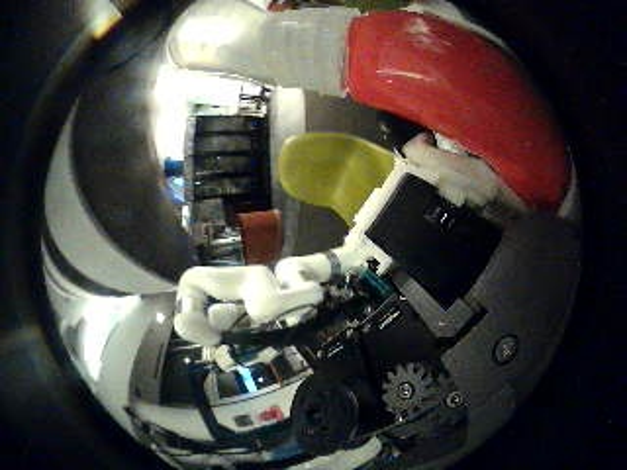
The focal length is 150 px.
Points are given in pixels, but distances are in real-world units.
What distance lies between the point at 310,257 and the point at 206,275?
30.2 cm

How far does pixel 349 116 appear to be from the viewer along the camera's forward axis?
1381 mm

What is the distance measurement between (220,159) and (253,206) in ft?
4.526

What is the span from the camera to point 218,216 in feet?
10.946

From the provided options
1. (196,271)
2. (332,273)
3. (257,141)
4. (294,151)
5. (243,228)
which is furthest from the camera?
(257,141)

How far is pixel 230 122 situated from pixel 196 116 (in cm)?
82.2

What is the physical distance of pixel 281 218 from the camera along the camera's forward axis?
2.947 meters

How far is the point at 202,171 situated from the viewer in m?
2.665

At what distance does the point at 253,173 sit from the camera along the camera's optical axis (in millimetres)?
3325

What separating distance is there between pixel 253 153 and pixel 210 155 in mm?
1014

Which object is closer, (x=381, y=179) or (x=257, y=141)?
(x=381, y=179)

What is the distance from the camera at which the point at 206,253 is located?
4.429 metres

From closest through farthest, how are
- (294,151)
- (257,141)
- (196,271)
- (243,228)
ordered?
(196,271), (294,151), (243,228), (257,141)

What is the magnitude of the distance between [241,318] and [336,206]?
894mm

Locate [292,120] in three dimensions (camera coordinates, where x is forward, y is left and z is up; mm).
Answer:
(2183, 332, 1925)

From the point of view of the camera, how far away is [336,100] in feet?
4.826

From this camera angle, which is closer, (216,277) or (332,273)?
(216,277)

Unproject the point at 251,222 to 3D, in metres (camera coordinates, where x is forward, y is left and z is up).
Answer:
(2.561, 1.086, 0.165)

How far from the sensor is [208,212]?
3.173 meters

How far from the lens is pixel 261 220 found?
266.3 centimetres

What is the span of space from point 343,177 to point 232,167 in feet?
10.351

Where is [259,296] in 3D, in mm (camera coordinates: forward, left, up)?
(289, 111, -138)

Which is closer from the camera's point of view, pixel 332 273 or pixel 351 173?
pixel 332 273
